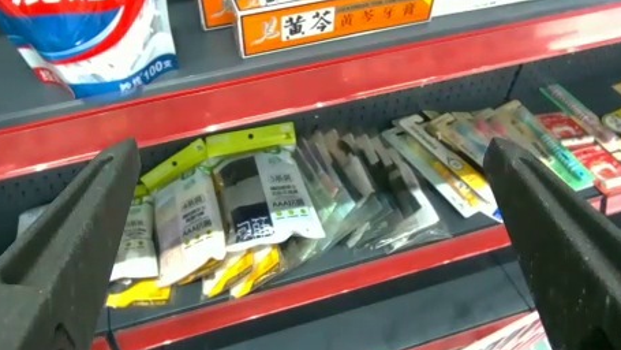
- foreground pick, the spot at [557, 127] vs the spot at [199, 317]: the spot at [199, 317]
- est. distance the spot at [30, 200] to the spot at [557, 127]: 102.1cm
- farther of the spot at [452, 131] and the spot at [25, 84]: the spot at [452, 131]
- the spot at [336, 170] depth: 79.2cm
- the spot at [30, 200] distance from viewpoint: 75.7cm
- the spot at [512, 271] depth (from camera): 113.1cm
